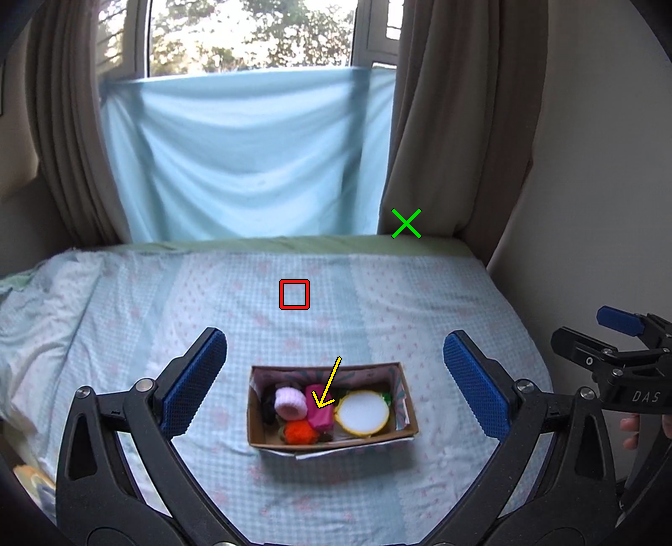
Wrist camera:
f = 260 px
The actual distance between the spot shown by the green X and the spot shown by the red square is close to 21 in.
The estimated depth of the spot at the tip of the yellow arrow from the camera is 18 in.
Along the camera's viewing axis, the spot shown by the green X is 40 in out.
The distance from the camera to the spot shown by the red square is 30 in.
